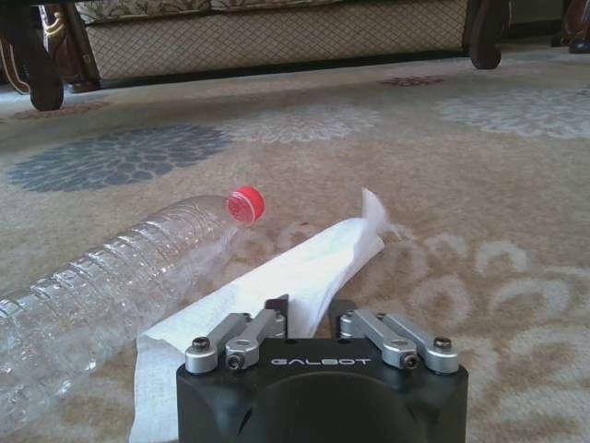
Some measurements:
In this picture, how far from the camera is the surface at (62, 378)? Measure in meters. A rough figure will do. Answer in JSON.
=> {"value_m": 0.19}
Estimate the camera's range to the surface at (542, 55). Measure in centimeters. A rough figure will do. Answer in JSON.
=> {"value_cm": 147}
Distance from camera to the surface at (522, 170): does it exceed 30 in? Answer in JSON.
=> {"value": false}
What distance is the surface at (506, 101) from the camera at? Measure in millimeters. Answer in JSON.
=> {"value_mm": 768}
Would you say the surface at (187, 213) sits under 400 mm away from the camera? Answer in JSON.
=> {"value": true}
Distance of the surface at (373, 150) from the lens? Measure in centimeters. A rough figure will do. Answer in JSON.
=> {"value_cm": 54}
